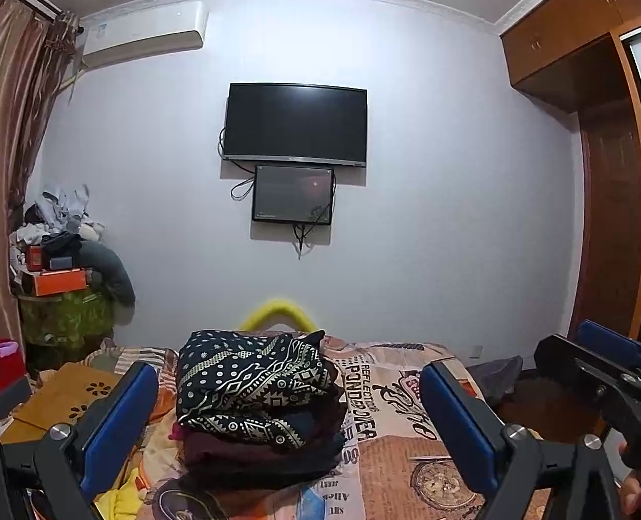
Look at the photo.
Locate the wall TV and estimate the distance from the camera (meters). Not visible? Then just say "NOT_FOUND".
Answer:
(296,123), 1.47 metres
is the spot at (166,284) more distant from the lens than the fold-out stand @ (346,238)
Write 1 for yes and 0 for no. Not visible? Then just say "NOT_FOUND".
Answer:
NOT_FOUND
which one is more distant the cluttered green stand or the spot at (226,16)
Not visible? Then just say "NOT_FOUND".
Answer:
The spot at (226,16).
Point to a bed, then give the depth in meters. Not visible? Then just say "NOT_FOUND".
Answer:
(416,489), 0.40 metres
